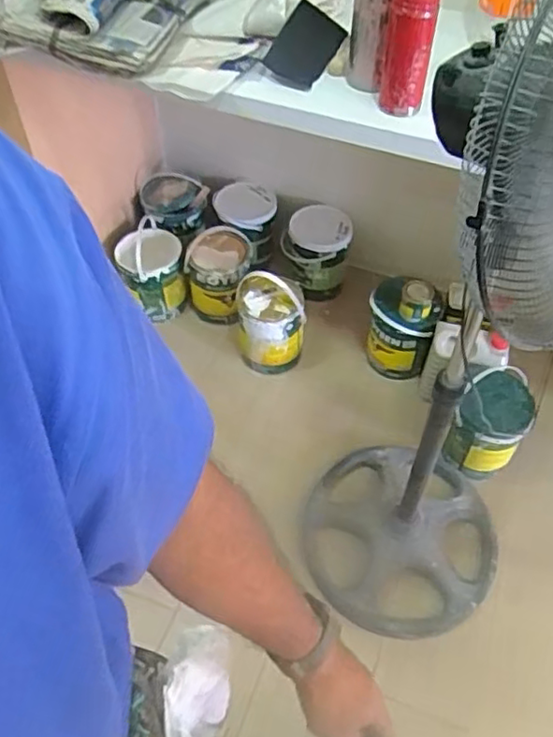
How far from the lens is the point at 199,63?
105.3cm

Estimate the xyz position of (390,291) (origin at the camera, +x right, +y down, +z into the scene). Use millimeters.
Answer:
(272, -185, 1499)

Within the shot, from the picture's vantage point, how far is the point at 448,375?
957 mm

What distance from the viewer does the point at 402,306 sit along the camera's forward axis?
144.5 cm

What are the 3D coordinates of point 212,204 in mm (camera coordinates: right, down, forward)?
(-168, -434, 1667)

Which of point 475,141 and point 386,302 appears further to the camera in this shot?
point 386,302

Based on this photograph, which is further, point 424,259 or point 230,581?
point 424,259

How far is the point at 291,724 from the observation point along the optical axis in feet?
3.988

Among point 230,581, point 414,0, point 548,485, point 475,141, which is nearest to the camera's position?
point 230,581

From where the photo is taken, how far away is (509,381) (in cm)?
136.1

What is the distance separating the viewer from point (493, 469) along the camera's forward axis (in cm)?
145.5

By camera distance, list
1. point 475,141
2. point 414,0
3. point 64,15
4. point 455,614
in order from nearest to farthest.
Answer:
1. point 475,141
2. point 414,0
3. point 64,15
4. point 455,614

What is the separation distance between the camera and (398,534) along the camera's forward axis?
1.331 meters

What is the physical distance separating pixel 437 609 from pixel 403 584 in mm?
78

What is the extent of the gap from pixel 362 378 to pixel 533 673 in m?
0.743

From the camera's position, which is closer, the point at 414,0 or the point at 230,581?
the point at 230,581

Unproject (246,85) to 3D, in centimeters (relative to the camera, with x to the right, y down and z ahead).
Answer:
(-5.0, -47.0, 103.2)

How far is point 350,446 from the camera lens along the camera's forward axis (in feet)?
5.305

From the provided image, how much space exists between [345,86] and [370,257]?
33.58 inches

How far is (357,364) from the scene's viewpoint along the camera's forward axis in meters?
1.678

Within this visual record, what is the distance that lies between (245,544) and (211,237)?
4.247 ft

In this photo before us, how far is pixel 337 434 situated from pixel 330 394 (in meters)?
0.109

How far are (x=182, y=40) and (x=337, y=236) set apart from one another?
0.660 metres
